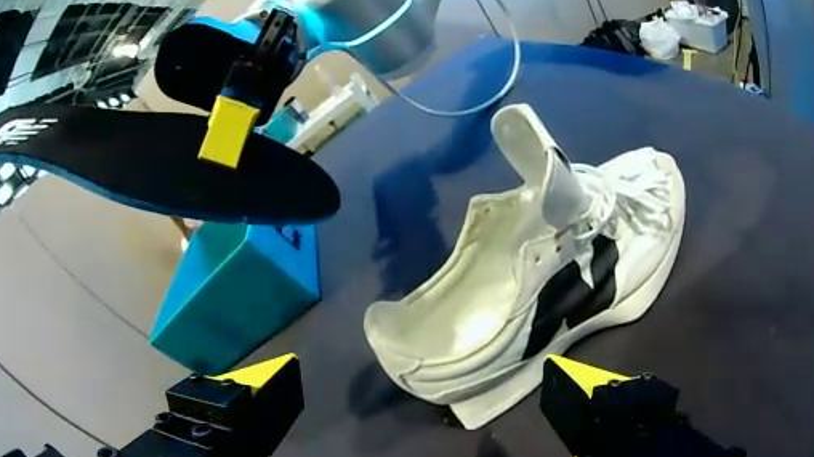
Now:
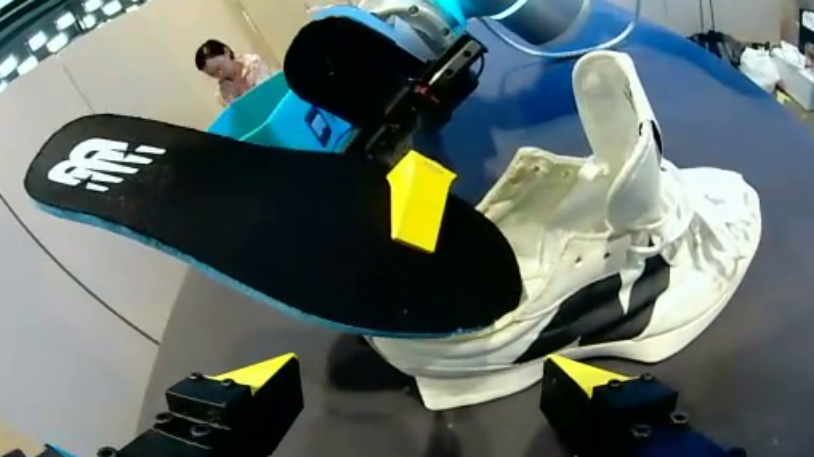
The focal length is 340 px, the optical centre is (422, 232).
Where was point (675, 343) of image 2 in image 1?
[647, 297]
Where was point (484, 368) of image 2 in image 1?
[500, 372]
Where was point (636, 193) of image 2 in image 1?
[561, 198]
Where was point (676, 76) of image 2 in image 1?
[580, 85]
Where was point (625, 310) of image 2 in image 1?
[592, 285]
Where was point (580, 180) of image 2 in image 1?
[522, 204]
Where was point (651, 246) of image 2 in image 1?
[591, 230]
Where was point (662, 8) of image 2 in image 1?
[553, 21]
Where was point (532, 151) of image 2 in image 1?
[480, 197]
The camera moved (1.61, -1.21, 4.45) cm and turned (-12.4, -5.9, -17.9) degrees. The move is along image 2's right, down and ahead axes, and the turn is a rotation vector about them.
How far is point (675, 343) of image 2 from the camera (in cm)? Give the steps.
In image 1: (647, 297)
Lens distortion: too large to triangulate
Depth by eye ≈ 15.9 cm
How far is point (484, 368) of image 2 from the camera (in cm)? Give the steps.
In image 1: (500, 372)
Lens distortion: too large to triangulate
Depth by eye ≈ 16.9 cm
